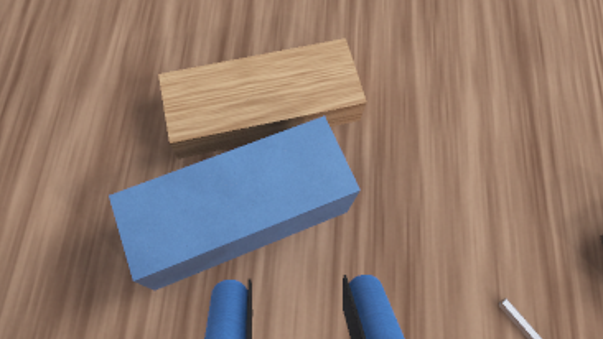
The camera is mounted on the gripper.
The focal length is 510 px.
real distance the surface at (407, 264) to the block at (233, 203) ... 3.6 inches
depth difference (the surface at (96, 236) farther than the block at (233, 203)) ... 1.2 inches
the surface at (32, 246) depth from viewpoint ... 9.3 inches
